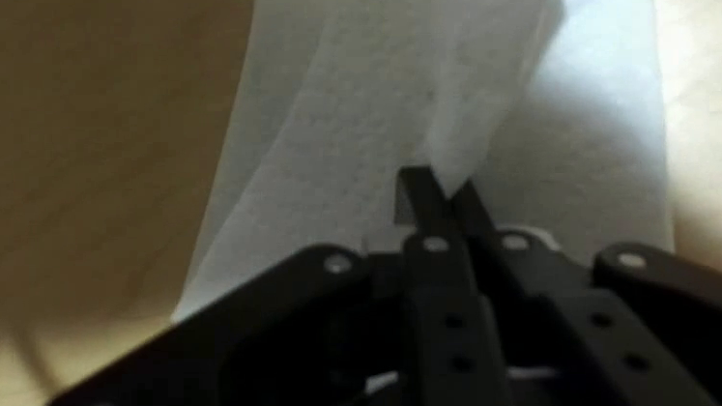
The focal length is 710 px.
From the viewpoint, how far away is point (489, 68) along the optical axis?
16.6 cm

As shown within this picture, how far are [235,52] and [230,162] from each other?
1.23 inches

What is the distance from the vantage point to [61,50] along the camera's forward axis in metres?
0.204

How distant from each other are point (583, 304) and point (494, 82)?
7.3 cm

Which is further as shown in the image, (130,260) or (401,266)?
(130,260)

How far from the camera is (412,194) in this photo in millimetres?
156

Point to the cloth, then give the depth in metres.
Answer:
(364,73), 0.173 metres

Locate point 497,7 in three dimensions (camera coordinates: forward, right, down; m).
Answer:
(0.166, 0.032, -0.046)

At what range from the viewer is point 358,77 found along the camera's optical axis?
17.3cm

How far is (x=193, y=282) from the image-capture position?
0.189 meters

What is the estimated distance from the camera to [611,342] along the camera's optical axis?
0.319 feet

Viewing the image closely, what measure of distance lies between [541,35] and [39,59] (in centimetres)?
14.4

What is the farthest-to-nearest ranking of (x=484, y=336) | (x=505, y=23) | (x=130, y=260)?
1. (x=130, y=260)
2. (x=505, y=23)
3. (x=484, y=336)

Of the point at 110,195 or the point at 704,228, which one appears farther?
the point at 110,195

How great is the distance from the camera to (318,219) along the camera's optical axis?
0.587 feet

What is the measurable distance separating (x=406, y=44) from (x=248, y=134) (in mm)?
49

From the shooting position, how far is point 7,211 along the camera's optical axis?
205mm

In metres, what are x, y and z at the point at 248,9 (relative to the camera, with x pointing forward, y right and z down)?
(0.192, -0.031, -0.054)
